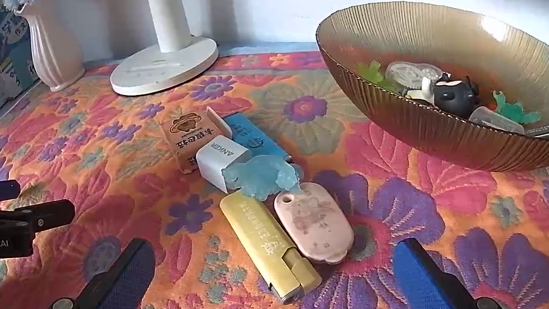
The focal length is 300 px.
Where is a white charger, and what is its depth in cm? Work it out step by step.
Pixel: (222, 156)
Edge pixels: (207, 180), (231, 140)
Size in pixels = √((231 − 207)² + (180 − 140)²) = 47 px
Actual size ≈ 3.2 cm
Distance from the camera = focal length × actual size ÷ size in pixels = 300 × 3.2 ÷ 47 = 20.4 cm
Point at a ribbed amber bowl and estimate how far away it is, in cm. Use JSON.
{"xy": [513, 147], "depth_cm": 12.0}
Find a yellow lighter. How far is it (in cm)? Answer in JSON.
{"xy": [268, 240], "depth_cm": 15.8}
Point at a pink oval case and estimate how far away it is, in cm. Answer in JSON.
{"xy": [315, 224], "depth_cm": 16.4}
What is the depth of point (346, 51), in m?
0.276
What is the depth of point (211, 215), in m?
0.192
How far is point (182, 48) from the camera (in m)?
0.402
